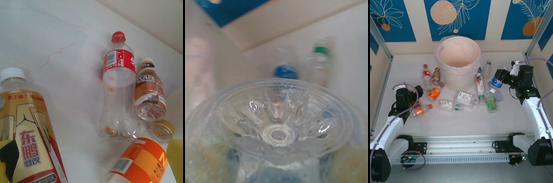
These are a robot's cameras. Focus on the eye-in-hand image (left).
Q1. Is it the orange-labelled bottle @ column 139, row 160 or the spot at pixel column 141, row 125 that's closer to the camera?
A1. the orange-labelled bottle @ column 139, row 160

Q2. Say which is more distant from the camera: the spot at pixel column 79, row 53 or the red-labelled bottle @ column 119, row 75.
A2. the spot at pixel column 79, row 53

Q3. camera to the gold-labelled bottle @ column 24, row 133 distance pls
A3. roughly 14.5 cm

Q4. I'm trying to figure out if the spot at pixel column 7, row 141 or the spot at pixel column 73, row 42 is closer to the camera. Which?
A4. the spot at pixel column 7, row 141

Q5. Is the spot at pixel column 145, row 20 or the spot at pixel column 116, row 171 the nearer one?
A5. the spot at pixel column 116, row 171

